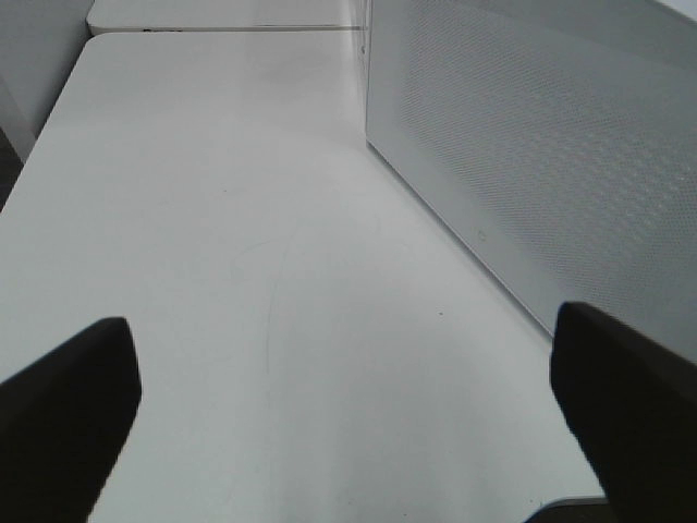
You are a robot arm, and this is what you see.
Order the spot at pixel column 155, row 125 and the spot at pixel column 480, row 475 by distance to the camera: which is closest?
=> The spot at pixel column 480, row 475
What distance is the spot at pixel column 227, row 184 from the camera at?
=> Roughly 0.493 meters
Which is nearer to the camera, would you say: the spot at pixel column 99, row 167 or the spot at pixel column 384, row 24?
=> The spot at pixel column 384, row 24
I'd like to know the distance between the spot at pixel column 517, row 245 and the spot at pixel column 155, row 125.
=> Roughly 0.376 meters
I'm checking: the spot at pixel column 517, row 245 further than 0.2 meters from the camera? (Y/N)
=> Y
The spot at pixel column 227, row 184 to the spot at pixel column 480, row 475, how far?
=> Roughly 0.317 meters
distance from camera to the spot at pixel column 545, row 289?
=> Roughly 0.373 meters
